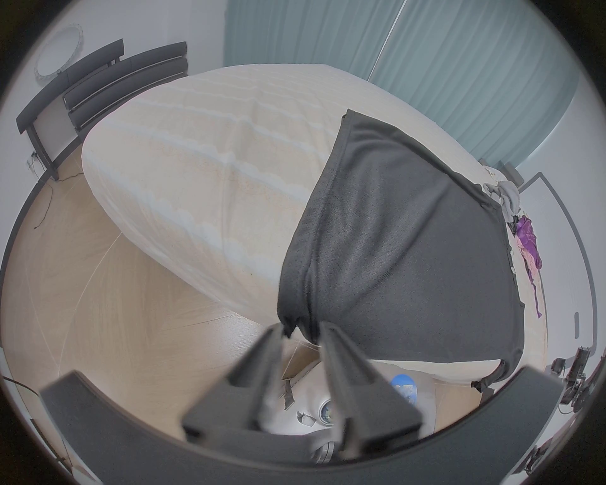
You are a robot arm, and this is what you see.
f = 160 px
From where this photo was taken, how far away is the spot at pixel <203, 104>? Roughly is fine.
Approx. 19 cm
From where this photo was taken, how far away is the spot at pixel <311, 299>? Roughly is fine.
Approx. 12 cm
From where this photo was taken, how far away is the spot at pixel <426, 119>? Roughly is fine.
Approx. 69 cm
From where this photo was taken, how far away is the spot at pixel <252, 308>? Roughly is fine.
Approx. 18 cm
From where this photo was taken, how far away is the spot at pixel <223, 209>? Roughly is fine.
Approx. 13 cm
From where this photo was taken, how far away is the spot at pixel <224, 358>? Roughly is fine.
Approx. 39 cm
